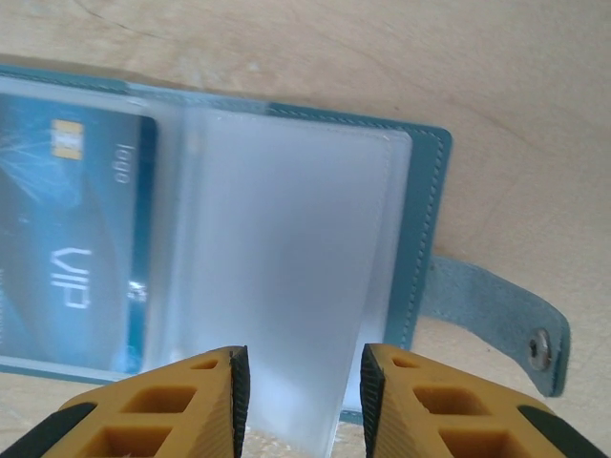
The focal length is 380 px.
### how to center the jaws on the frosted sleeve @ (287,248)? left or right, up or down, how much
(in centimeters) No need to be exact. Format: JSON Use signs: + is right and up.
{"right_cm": -1, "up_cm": 1}

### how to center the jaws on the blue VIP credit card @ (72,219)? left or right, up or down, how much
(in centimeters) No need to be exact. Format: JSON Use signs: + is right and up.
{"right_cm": -7, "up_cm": 2}

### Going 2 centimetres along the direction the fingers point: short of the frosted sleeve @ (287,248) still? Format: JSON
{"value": true}

